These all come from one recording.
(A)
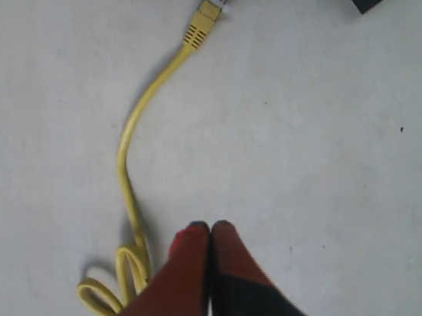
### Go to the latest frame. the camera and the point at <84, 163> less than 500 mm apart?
Yes

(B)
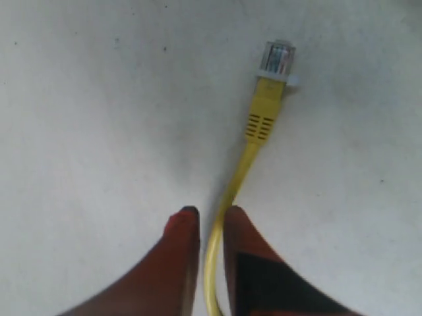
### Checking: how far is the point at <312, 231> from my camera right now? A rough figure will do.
Estimated at 135 mm.

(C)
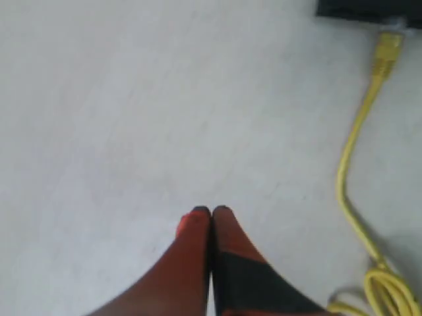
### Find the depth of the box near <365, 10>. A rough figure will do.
179 mm.

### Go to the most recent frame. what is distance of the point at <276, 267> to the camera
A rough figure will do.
It's 214 mm away.

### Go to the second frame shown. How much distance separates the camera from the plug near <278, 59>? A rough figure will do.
Maybe 127 mm.

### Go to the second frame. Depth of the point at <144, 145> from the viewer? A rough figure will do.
Approximately 150 mm.

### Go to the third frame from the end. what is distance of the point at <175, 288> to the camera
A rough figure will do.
Approximately 78 mm.

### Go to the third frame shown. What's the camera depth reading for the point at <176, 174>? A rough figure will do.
218 mm or so.

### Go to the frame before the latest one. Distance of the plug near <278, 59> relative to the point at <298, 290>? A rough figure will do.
Straight line: 87 mm.

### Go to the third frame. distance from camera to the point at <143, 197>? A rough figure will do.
That's 224 mm.

